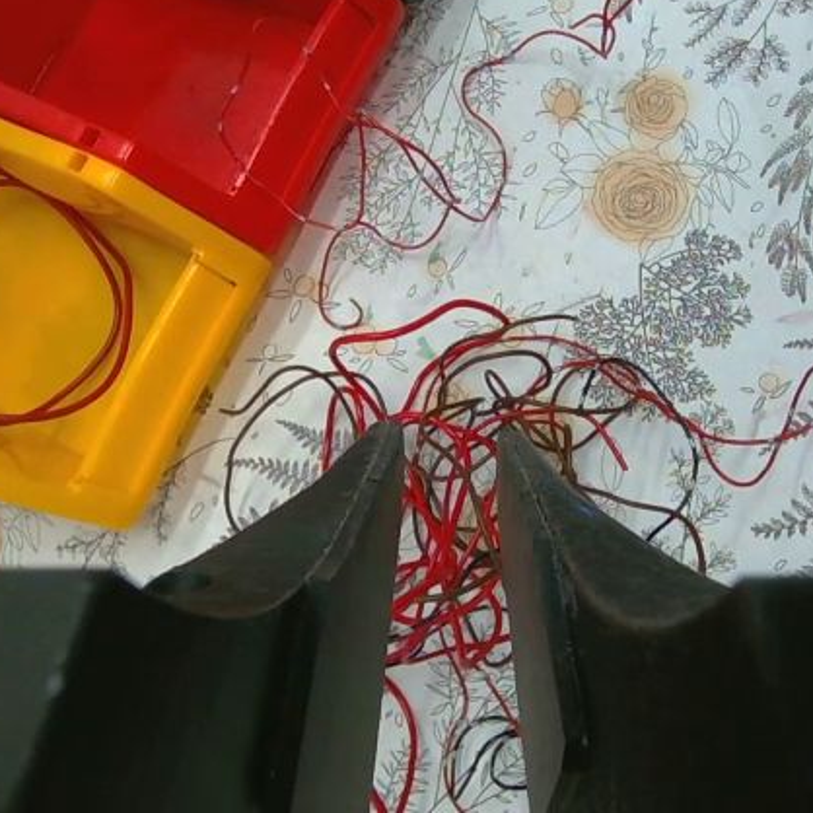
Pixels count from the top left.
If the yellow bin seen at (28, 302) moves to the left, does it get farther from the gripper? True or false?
true

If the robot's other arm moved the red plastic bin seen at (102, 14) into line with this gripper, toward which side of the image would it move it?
right

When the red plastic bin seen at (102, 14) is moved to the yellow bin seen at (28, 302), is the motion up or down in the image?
down

